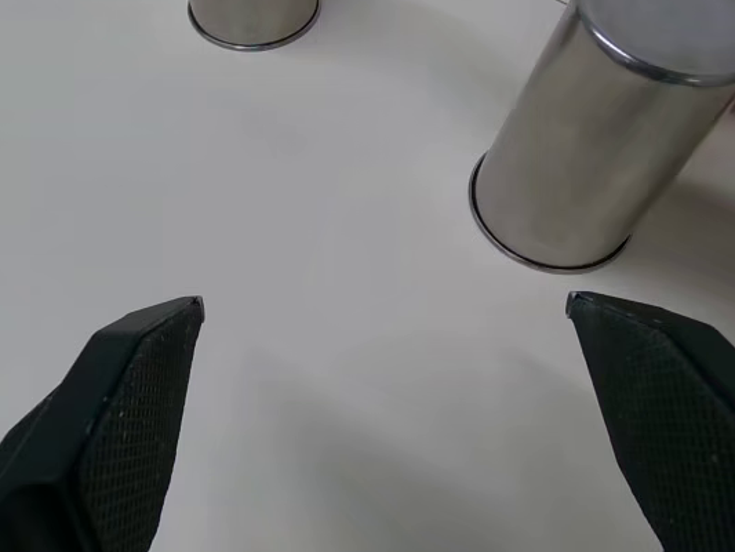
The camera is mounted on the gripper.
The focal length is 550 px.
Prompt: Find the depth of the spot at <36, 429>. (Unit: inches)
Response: around 2.3 in

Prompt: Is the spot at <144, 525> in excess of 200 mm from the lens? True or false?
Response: false

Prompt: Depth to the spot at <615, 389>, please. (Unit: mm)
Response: around 90 mm

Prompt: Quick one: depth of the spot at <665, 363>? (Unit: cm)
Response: around 7.6 cm

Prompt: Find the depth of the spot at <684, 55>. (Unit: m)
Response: around 0.136 m

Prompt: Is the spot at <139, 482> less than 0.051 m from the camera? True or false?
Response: false

